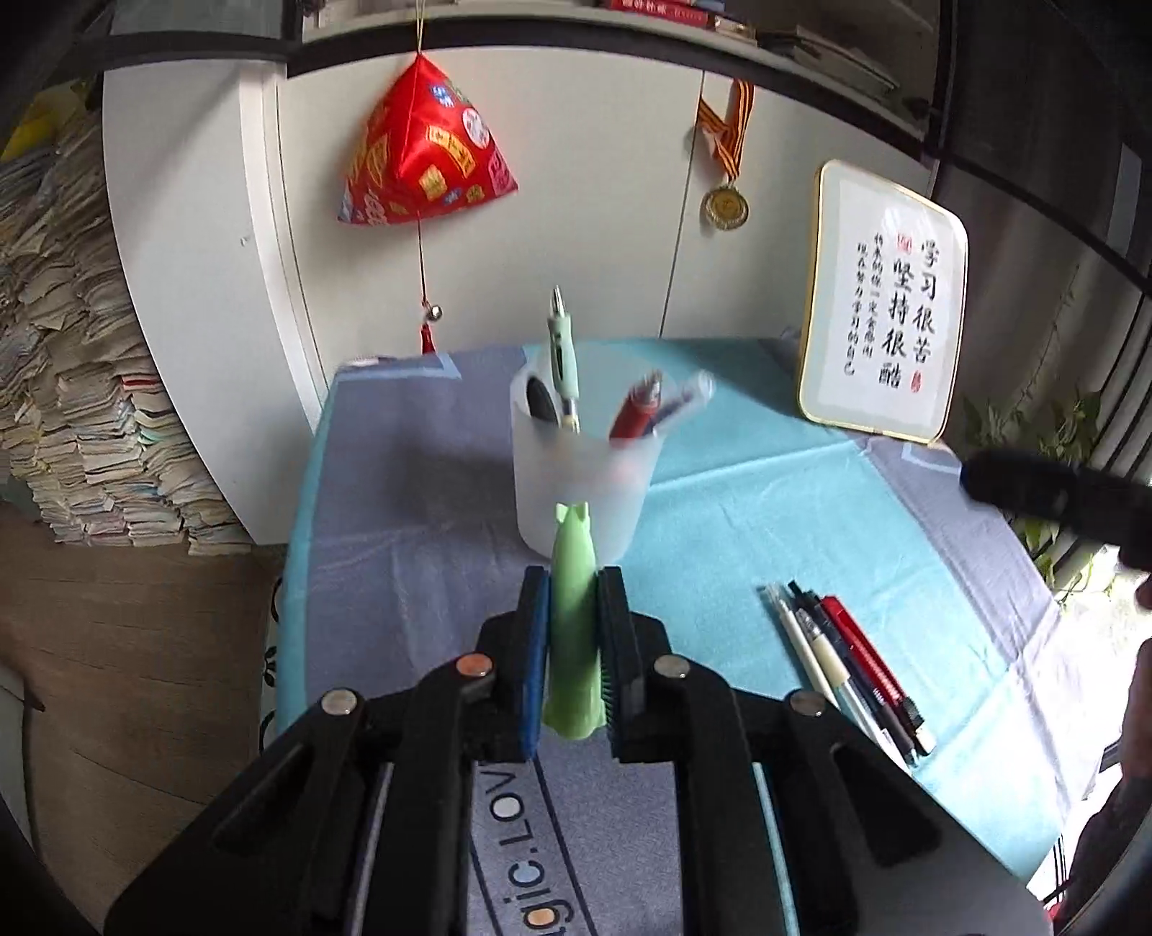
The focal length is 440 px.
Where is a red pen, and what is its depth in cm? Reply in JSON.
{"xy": [641, 401], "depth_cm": 15.2}
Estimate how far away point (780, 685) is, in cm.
19.0
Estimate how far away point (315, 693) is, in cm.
16.5
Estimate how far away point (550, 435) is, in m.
0.174
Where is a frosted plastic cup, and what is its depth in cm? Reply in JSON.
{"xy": [561, 466], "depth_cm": 18.3}
